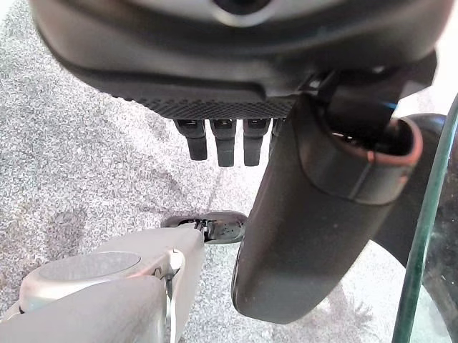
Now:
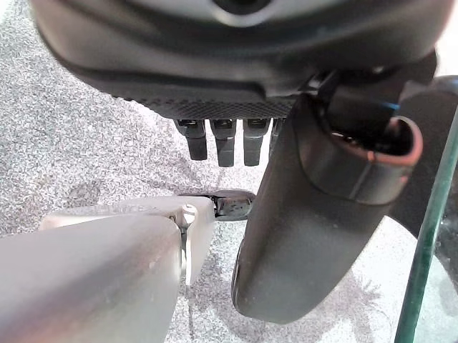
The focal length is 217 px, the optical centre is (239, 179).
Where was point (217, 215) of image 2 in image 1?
[207, 240]
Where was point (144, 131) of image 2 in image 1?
[135, 153]
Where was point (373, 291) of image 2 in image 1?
[365, 313]
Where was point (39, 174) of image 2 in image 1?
[25, 197]
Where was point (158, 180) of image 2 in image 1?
[148, 203]
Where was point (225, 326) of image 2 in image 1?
out of view
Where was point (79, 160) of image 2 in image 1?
[66, 183]
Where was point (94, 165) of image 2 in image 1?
[82, 188]
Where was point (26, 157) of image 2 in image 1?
[12, 181]
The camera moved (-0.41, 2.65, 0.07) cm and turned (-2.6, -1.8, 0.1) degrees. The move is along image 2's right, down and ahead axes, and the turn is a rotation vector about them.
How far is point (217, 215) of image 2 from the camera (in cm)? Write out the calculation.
Match in image 1: (207, 240)
Lens distortion: small
With the camera's turn undone = (207, 240) rotated by (2.6, 1.8, -0.1) degrees = (214, 229)
Shift in y = 229 - 215 = 14 px
Pixels from centre = 229 - 179 = 50 px
Depth = (focal length * move down - pixels from centre * move ahead) / shift = (217 * 2.65 - 50 * 0.07) / 14 = (575.05 - 3.5) / 14 = 571.55 / 14 = 40.8 cm
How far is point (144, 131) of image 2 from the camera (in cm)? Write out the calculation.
Match in image 1: (135, 153)
Lens distortion: small
With the camera's turn undone = (135, 153) rotated by (2.6, 1.8, -0.1) degrees = (143, 144)
Shift in y = 144 - 131 = 13 px
Pixels from centre = 144 - 179 = -35 px
Depth = (focal length * move down - pixels from centre * move ahead) / shift = (217 * 2.65 - (-35) * 0.07) / 13 = (575.05 - (-2.45)) / 13 = 577.5 / 13 = 44.4 cm
